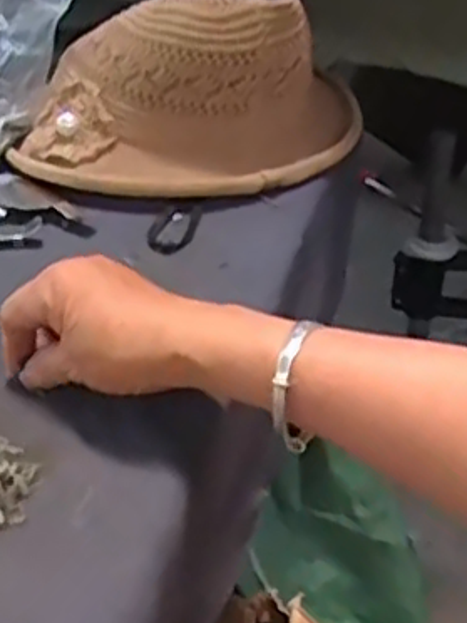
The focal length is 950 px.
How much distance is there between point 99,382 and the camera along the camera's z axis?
0.470m

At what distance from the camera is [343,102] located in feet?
2.508

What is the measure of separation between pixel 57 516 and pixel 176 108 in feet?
1.054

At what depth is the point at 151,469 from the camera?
18.29 inches

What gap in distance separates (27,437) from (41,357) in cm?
4.3

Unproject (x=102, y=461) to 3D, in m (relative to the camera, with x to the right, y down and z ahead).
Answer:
(-0.064, 0.074, 0.471)

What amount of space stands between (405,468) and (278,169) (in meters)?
0.314

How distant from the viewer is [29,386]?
1.667ft

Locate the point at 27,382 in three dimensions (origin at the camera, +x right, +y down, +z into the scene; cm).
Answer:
(-10.8, 3.8, 50.8)

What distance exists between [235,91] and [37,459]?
11.95 inches

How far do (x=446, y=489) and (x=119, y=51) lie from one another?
408 mm

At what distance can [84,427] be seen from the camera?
491mm

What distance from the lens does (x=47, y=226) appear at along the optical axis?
0.635 m

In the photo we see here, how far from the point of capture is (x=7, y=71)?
712 millimetres

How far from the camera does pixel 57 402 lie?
0.508 meters

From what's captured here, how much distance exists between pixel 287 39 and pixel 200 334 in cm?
28.9

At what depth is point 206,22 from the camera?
63.4 cm

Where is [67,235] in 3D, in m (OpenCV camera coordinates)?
(-0.108, -0.049, 0.636)
